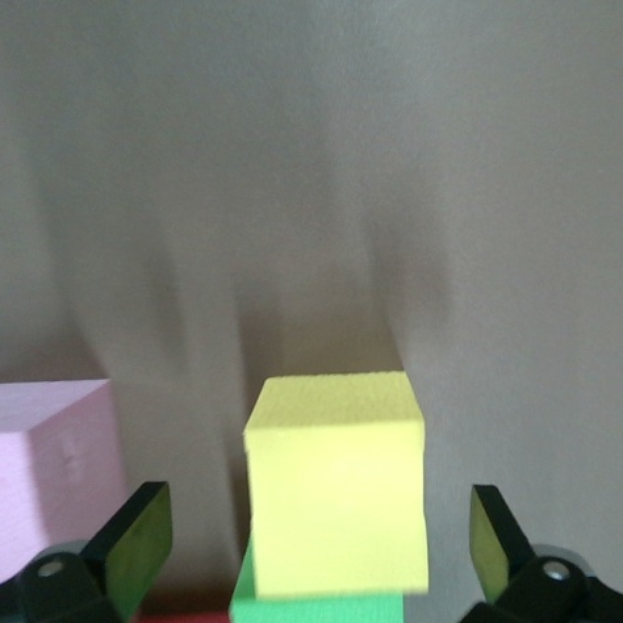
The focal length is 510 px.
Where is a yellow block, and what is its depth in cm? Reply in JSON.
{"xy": [335, 440], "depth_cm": 15.4}
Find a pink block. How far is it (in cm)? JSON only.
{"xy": [25, 465], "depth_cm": 16.0}
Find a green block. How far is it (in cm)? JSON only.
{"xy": [335, 611], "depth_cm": 17.9}
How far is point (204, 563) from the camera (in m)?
0.236
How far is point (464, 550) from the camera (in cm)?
23.9
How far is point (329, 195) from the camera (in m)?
0.209
